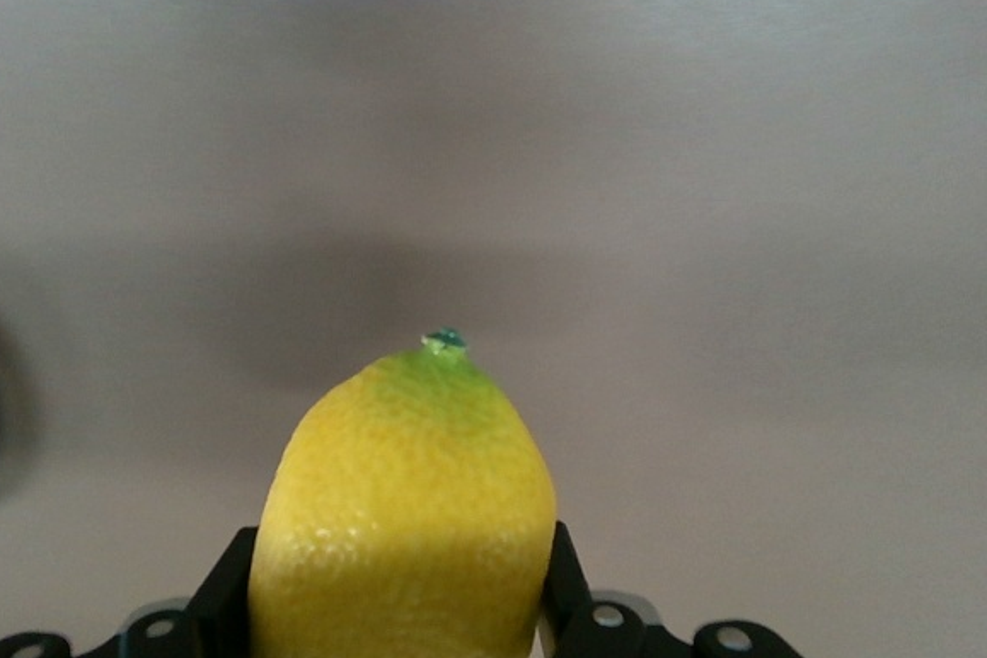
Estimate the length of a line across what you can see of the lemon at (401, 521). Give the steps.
Real size: about 5.9 cm
Endpoints: (261, 521), (554, 521)
Size in pixels = 554 - 261 = 293 px
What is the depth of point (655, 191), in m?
0.25
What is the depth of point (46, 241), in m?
0.31
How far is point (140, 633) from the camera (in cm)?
11.0
